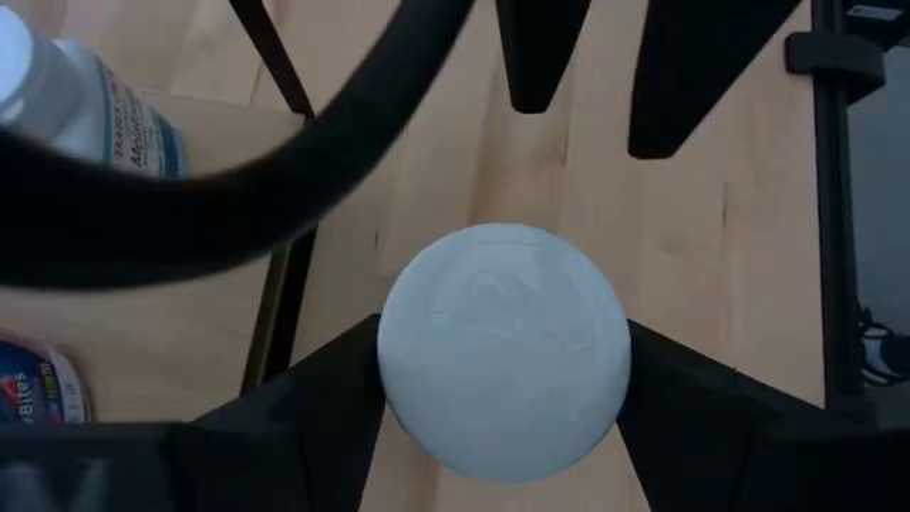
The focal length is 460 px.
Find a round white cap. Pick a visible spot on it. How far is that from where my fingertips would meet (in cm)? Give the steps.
Where the fingertips would meet: pixel (501, 340), depth ≈ 11.0 cm
Round white cap: pixel (506, 350), depth ≈ 8.5 cm
Forward = object depth − fingertip depth = 8.5 − 11.0 = -2.5 cm
Right of the fingertips ≈ -0.1 cm
Down from the fingertips ≈ -0.2 cm
Straight-line distance = √(forward² + right² + down²) = √((-2.5)² + (-0.1)² + (-0.2)²) = 2.5 cm
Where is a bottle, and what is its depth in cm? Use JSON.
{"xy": [71, 107], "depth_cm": 13.6}
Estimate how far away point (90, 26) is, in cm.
26.9
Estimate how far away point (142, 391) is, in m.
0.18
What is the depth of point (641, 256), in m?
0.25
